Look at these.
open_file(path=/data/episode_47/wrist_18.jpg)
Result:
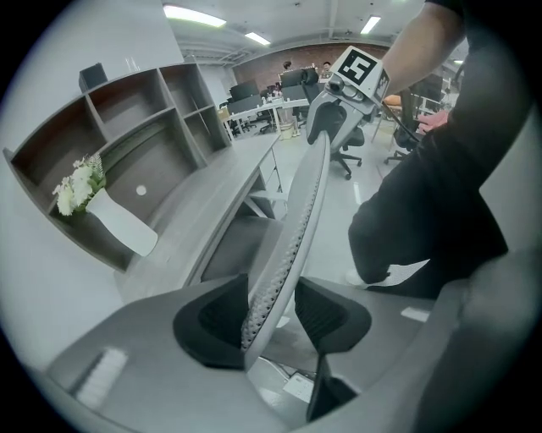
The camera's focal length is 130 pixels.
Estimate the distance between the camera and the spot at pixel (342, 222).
approximately 105 cm
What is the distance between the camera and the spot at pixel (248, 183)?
approximately 53 cm
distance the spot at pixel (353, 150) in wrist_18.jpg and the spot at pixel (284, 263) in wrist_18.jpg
approximately 245 cm
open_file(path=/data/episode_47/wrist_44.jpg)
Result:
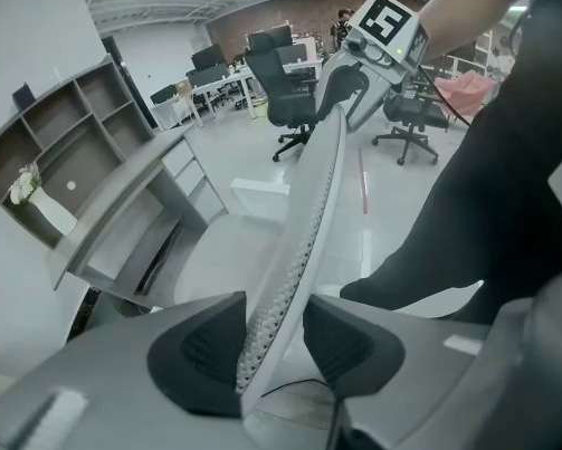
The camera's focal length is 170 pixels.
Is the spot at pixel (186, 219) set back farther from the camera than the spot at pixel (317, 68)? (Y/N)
N
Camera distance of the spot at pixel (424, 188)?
approximately 117 cm
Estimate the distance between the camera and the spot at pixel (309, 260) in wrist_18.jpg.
approximately 93 cm
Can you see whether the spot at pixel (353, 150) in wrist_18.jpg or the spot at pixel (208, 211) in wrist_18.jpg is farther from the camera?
the spot at pixel (353, 150) in wrist_18.jpg
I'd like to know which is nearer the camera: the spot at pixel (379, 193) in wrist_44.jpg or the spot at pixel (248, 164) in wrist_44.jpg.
the spot at pixel (379, 193) in wrist_44.jpg
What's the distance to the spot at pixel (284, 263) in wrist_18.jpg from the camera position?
approximately 9 cm
